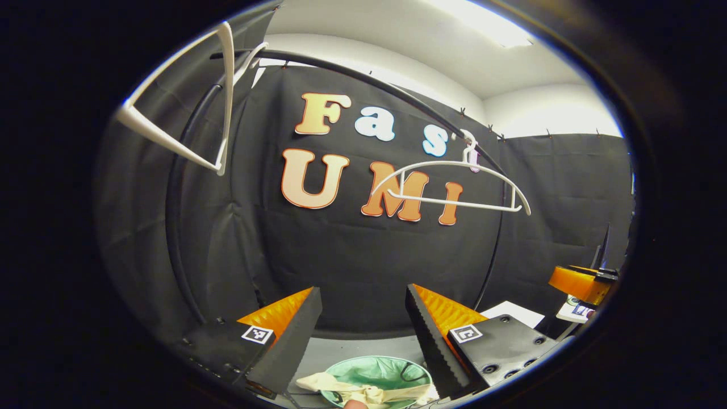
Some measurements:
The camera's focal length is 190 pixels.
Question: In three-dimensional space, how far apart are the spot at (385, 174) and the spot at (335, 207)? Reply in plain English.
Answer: About 321 millimeters, straight-line.

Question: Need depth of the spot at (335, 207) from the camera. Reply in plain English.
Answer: 892 millimeters or so.

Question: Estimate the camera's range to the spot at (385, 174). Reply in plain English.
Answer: I'd say 920 millimeters.

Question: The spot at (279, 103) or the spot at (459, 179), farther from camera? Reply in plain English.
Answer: The spot at (459, 179) lies farther out.

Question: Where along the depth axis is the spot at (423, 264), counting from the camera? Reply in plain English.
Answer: 986 millimeters from the camera.

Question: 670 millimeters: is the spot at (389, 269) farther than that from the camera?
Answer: yes

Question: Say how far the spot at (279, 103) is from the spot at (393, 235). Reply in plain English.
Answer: That's roughly 1035 millimeters.

